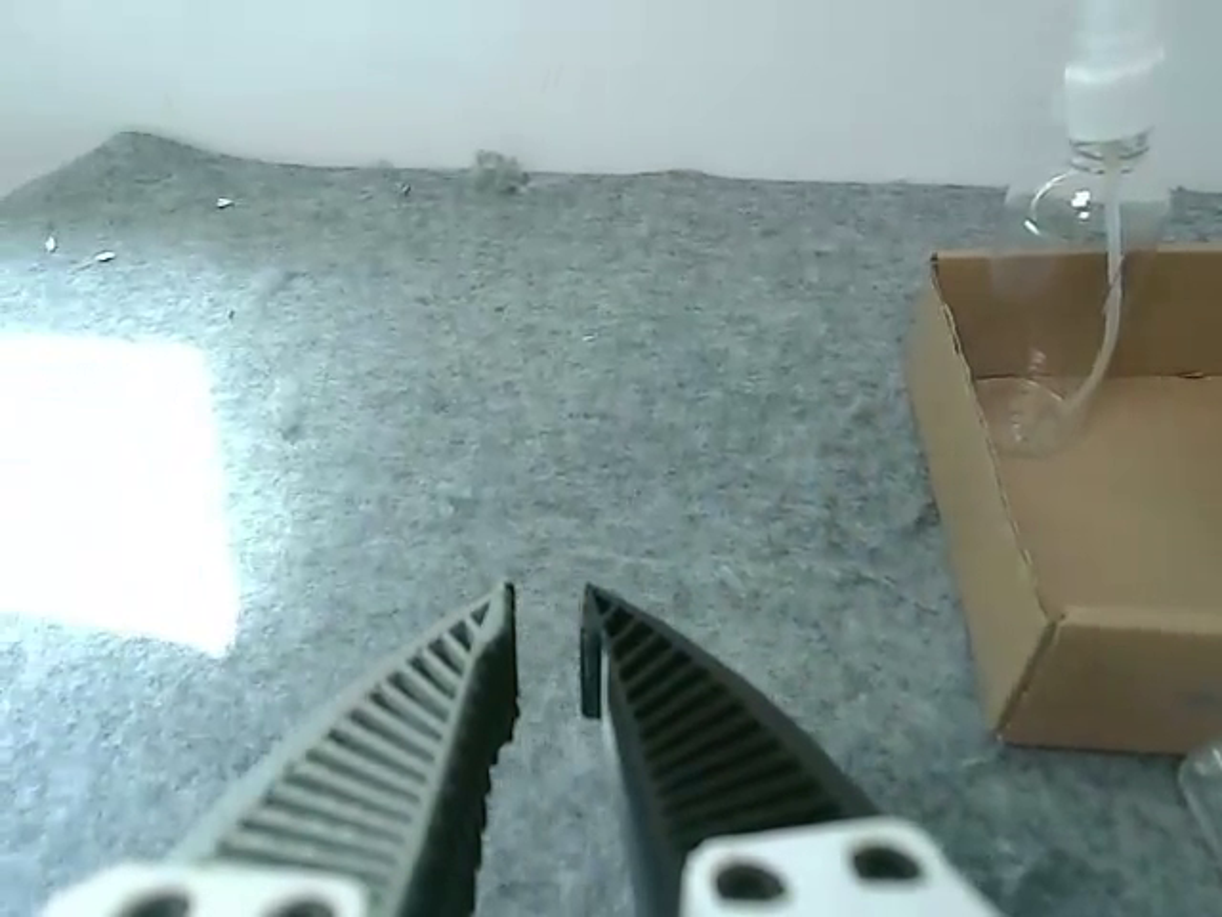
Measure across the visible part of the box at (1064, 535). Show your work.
Physical span ≈ 13.9 cm
Endpoints: (1064, 253), (1064, 747)
Span in the image = 747 − 253 = 494 px
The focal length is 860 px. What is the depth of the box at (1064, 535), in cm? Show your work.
Depth = focal length × physical span / span in the image = 860 × 13.9 / 494 = 24.2 cm
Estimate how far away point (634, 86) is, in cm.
44.1
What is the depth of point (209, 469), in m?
0.33
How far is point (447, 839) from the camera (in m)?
0.09
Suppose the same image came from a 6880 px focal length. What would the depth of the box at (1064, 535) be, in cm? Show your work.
Depth = focal length × physical span / span in the image = 6880 × 13.9 / 494 = 193.6 cm
